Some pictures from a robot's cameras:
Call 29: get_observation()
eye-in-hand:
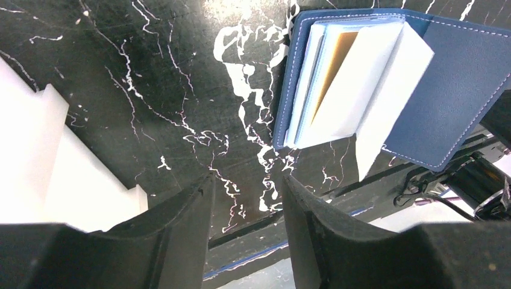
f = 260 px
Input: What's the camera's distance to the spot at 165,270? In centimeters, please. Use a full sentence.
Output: The z-distance from the camera to the spot at 165,270 is 6.4 cm.
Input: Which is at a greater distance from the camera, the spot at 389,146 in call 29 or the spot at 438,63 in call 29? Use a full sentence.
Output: Measured from the camera, the farther of the spot at 389,146 in call 29 and the spot at 438,63 in call 29 is the spot at 389,146 in call 29.
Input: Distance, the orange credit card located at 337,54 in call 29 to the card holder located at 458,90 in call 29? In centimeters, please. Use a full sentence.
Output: In the real scene, the orange credit card located at 337,54 in call 29 and the card holder located at 458,90 in call 29 are separated by 9.3 cm, point to point.
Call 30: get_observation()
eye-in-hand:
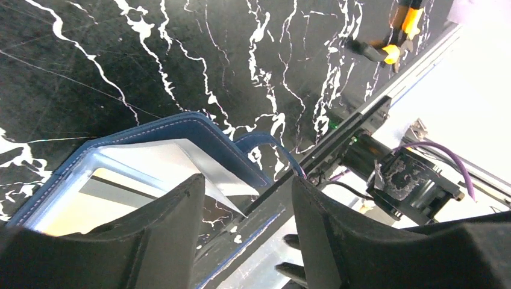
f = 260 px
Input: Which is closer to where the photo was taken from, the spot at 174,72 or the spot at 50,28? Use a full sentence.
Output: Looking at the spot at 174,72 and the spot at 50,28, what sits nearer the lens is the spot at 50,28.
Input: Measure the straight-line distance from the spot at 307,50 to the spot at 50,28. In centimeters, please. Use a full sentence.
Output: Taking depth into account, the spot at 307,50 and the spot at 50,28 are 18.3 cm apart.
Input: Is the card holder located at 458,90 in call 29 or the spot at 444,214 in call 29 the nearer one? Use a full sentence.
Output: The nearer to the camera, of the card holder located at 458,90 in call 29 and the spot at 444,214 in call 29, is the card holder located at 458,90 in call 29.
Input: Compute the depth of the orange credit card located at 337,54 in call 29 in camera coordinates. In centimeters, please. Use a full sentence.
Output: The image puts the orange credit card located at 337,54 in call 29 at a depth of 15.8 cm.
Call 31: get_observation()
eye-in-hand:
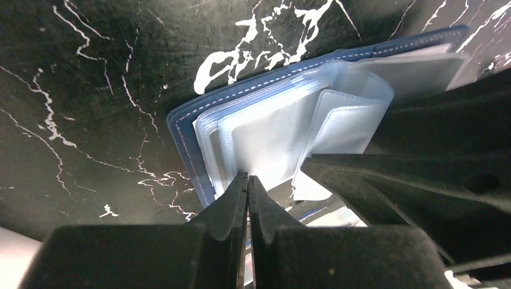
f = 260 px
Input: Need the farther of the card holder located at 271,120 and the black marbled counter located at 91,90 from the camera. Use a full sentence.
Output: Measured from the camera, the farther of the card holder located at 271,120 and the black marbled counter located at 91,90 is the card holder.
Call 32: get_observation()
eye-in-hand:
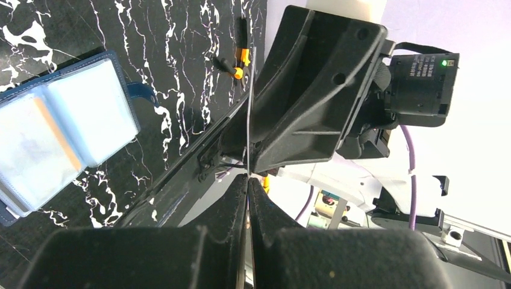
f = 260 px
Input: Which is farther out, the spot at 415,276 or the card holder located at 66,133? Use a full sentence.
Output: Measured from the camera, the farther of the spot at 415,276 and the card holder located at 66,133 is the card holder located at 66,133.
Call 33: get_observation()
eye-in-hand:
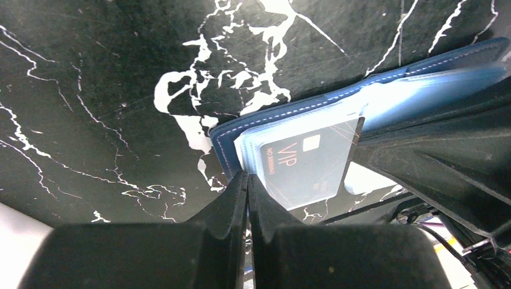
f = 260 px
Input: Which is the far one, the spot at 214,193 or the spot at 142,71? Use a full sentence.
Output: Of the two, the spot at 214,193 and the spot at 142,71, the farther is the spot at 214,193.
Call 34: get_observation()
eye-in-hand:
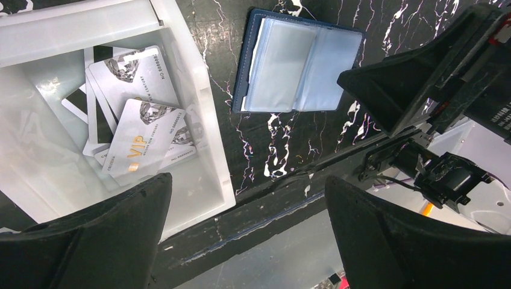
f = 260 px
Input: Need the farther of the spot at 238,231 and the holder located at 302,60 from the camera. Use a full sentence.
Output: As for the spot at 238,231 and the holder located at 302,60, the farther away is the spot at 238,231.
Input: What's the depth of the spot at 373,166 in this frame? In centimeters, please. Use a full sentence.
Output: The camera depth at the spot at 373,166 is 50.6 cm.
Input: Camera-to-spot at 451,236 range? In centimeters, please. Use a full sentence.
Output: The spot at 451,236 is at a depth of 5.9 cm.
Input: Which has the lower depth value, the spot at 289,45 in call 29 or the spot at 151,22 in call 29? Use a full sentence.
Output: Comparing how far the spot at 289,45 in call 29 and the spot at 151,22 in call 29 are from the camera, the nearer is the spot at 151,22 in call 29.
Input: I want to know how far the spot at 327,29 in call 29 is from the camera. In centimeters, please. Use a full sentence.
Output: The camera sees the spot at 327,29 in call 29 at a depth of 14.9 cm.
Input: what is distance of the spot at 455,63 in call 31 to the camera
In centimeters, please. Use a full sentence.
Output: The estimated depth of the spot at 455,63 in call 31 from the camera is 13.0 cm.
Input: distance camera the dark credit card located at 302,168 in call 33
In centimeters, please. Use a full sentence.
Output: The dark credit card located at 302,168 in call 33 lies at roughly 15.3 cm from the camera.
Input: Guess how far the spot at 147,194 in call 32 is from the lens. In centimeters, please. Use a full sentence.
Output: The z-distance from the camera to the spot at 147,194 in call 32 is 40.1 cm.
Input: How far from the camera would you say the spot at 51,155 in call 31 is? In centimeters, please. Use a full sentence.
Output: Seen from the camera, the spot at 51,155 in call 31 lies at a depth of 9.5 cm.
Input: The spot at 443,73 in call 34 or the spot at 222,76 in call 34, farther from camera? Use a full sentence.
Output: For the spot at 443,73 in call 34 versus the spot at 222,76 in call 34, the deeper object is the spot at 222,76 in call 34.
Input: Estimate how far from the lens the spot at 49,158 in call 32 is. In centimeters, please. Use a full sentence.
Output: Measured from the camera, the spot at 49,158 in call 32 is 23.3 cm away.
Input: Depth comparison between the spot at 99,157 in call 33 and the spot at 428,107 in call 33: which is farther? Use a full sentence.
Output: Between the spot at 99,157 in call 33 and the spot at 428,107 in call 33, the one lying at greater depth is the spot at 428,107 in call 33.
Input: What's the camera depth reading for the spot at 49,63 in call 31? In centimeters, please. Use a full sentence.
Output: The distance between the lens and the spot at 49,63 in call 31 is 7.1 cm.
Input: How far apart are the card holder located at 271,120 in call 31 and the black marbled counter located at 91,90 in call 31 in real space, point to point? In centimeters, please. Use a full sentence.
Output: Between the card holder located at 271,120 in call 31 and the black marbled counter located at 91,90 in call 31, the distance is 7.3 cm.
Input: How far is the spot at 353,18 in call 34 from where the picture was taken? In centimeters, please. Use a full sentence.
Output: The depth of the spot at 353,18 in call 34 is 29.3 cm.
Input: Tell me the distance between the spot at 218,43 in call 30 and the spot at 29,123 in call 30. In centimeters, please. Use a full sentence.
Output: The direct distance between the spot at 218,43 in call 30 and the spot at 29,123 in call 30 works out to 11.1 cm.
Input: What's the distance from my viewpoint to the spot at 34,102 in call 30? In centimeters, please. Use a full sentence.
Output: As far as I can tell, the spot at 34,102 in call 30 is 12.2 cm from the camera.
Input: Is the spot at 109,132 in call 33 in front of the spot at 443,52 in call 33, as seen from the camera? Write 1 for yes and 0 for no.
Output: 1
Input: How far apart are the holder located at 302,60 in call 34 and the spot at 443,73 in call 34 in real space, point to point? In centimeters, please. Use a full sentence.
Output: The actual distance between the holder located at 302,60 in call 34 and the spot at 443,73 in call 34 is close to 13.5 cm.
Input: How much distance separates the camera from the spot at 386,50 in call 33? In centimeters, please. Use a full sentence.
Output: Relative to the camera, the spot at 386,50 in call 33 sits at a depth of 11.8 cm.
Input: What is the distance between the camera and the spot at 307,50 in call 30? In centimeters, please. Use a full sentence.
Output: The z-distance from the camera to the spot at 307,50 in call 30 is 22.8 cm.
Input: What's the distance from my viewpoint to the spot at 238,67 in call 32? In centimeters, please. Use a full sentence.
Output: Looking through the camera, the spot at 238,67 in call 32 is about 54.0 cm away.
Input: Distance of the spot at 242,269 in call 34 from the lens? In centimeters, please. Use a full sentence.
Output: The camera depth at the spot at 242,269 in call 34 is 50.2 cm.
